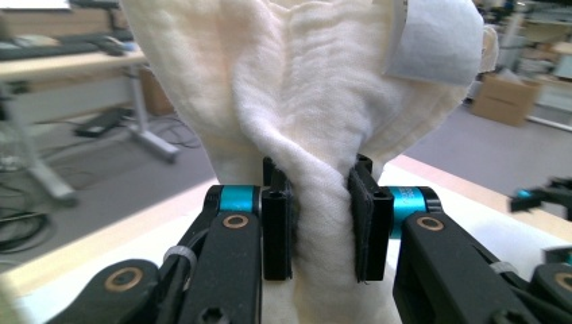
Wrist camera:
- Estimate, in the real 3D scene, the distance from the spot at (x=55, y=159) to the spot at (x=507, y=66). Measure in metres. Leave out the unit.
= 4.13
- Find the distance between the spot at (x=359, y=189) and the camera. Measure in metres. Leave out the unit.
= 0.09
- How far away does the spot at (x=507, y=66) sit from the point where this was shot? Measure in metres. Leave out the unit.
= 3.14
